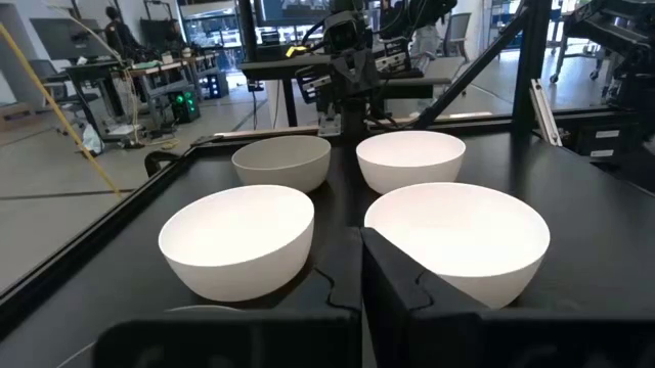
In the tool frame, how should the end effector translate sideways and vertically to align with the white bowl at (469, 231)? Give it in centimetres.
14.6 right, 11.8 down
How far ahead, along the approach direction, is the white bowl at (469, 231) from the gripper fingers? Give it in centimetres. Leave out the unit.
23.6
